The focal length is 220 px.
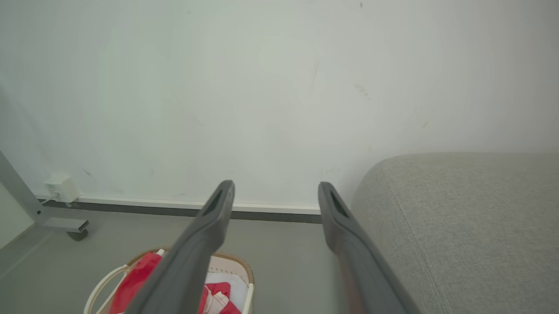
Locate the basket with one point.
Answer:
(244, 266)

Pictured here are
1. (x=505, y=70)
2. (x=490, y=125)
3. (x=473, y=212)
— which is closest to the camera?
(x=473, y=212)

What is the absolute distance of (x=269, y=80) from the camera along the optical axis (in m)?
0.497

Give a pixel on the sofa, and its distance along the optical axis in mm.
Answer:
(471, 218), 251 mm

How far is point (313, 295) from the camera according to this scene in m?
0.532

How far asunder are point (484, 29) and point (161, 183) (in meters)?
0.933

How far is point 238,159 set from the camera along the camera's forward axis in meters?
0.632

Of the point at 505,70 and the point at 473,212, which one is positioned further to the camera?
the point at 505,70

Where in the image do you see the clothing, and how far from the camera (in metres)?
(136,275), 0.434 metres

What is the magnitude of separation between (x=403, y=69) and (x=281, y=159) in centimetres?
35.9

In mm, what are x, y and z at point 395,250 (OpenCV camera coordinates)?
(156, 103, 278)

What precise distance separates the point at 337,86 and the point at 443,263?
40.0 centimetres

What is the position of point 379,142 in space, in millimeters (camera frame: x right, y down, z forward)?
(261, -81, 545)

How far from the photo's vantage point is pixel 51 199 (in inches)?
31.76

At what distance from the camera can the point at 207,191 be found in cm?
71.8

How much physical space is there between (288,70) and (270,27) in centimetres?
9.2

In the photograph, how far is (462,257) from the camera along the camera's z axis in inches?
8.68

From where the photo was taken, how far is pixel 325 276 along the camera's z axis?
1.880 feet

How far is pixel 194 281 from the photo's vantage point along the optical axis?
0.067m
